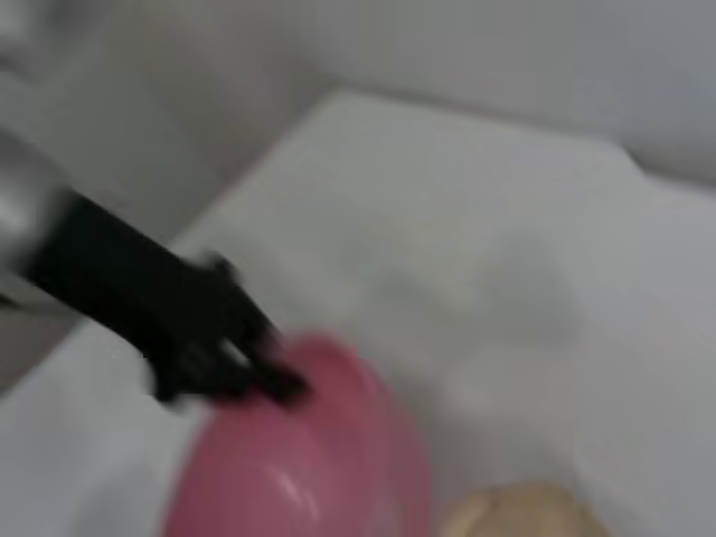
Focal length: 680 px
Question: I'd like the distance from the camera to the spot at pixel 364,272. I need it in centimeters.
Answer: Somewhere near 49.2 cm.

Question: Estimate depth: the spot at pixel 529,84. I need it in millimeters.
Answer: It's roughly 501 mm from the lens.

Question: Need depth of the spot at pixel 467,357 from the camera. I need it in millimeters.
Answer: It's about 394 mm away.

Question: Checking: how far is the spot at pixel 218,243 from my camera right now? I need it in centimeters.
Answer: That's 62.5 cm.

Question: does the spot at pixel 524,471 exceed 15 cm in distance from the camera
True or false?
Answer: True.

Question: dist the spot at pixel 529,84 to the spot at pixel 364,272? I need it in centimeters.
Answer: Straight line: 18.4 cm.

